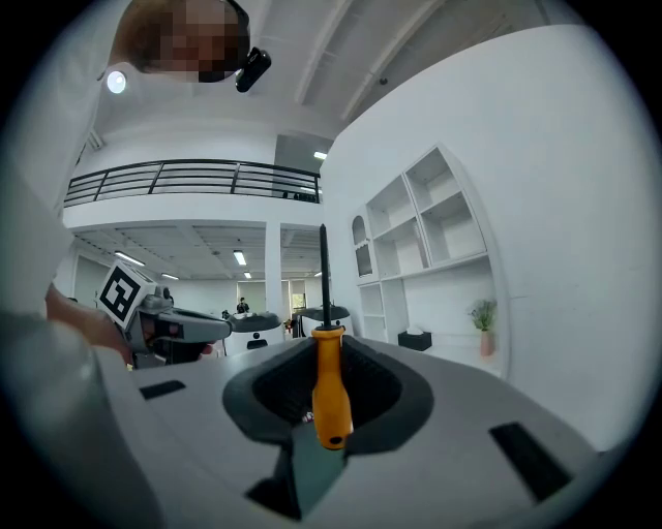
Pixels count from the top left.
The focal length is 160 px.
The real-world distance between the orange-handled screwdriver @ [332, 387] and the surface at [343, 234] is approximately 197cm.
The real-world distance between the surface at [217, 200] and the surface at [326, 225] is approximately 173cm.
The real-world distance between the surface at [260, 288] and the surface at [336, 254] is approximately 461cm.
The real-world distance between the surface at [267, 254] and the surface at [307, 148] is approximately 323cm.
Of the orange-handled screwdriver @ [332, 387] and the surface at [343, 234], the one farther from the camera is the surface at [343, 234].
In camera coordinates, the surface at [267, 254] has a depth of 208cm.
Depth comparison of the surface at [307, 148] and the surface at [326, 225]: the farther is the surface at [307, 148].
